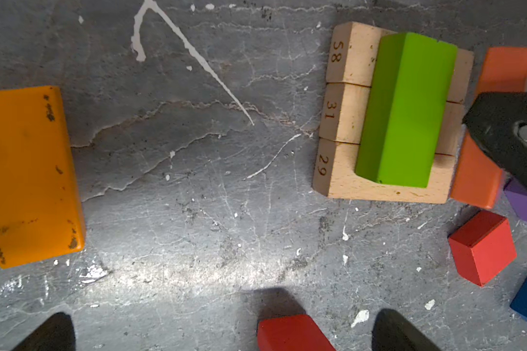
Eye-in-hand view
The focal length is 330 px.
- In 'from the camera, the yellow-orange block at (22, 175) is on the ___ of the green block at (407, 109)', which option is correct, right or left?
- Left
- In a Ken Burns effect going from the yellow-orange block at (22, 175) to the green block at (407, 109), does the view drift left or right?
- Right
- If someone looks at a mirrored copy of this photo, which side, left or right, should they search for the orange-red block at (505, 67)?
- Left
